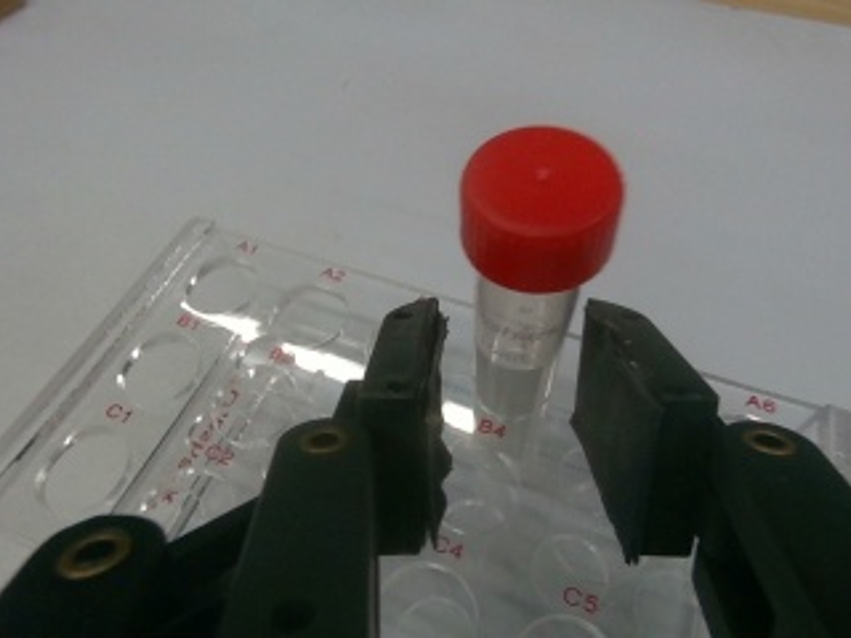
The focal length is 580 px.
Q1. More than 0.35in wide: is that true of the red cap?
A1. Yes

